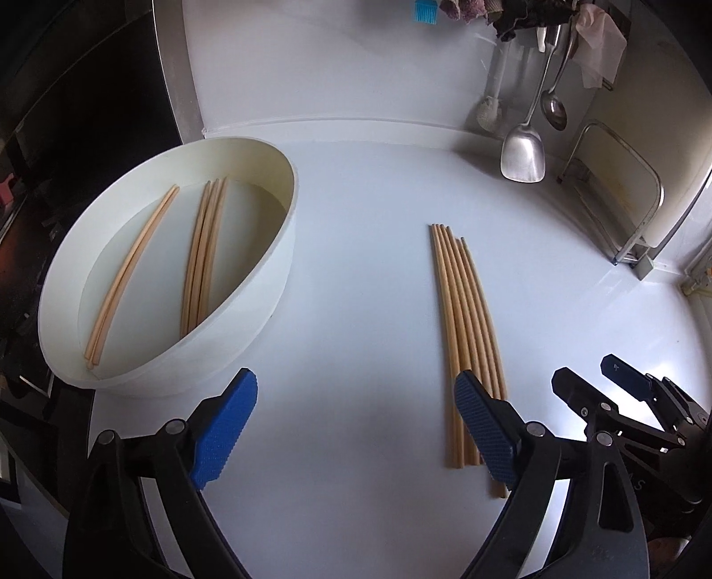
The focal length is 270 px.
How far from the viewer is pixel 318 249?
26.2 cm

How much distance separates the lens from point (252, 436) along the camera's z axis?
0.549 ft

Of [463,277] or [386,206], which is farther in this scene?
[386,206]

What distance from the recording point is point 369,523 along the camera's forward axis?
13.8 cm

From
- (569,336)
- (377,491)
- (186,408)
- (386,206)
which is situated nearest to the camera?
(377,491)

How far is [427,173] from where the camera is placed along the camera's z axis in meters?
0.35

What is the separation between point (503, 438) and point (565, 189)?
0.55 metres

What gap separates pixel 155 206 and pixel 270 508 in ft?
1.15

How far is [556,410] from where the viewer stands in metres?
0.18

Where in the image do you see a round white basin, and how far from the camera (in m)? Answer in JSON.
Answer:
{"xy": [266, 285], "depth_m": 0.163}

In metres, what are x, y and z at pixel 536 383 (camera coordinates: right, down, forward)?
(0.158, 0.074, 0.194)

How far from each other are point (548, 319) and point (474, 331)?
0.10 meters

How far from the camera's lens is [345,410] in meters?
0.18

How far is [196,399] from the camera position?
0.18 meters

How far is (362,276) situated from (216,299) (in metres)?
0.13

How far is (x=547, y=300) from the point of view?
9.54 inches

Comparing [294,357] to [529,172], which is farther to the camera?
[529,172]

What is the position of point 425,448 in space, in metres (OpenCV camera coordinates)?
(0.049, 0.106, 0.168)
